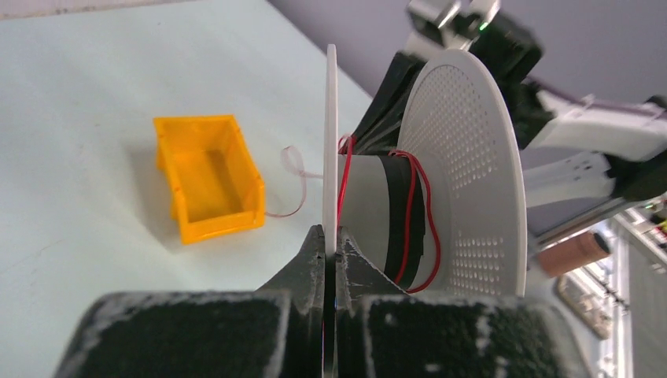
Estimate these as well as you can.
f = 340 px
Compared with the orange bin at (204, 161), which side is the white perforated spool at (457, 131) on in the image, left or right? Answer in JSON.
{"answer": "right"}
Does the orange bin at (204, 161) measure wider than 50 mm? Answer in JSON.
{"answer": true}
If the robot picked up the orange bin at (204, 161) and set it down at the white perforated spool, would the object move farther from the camera or closer to the camera? Answer in JSON.
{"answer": "closer"}
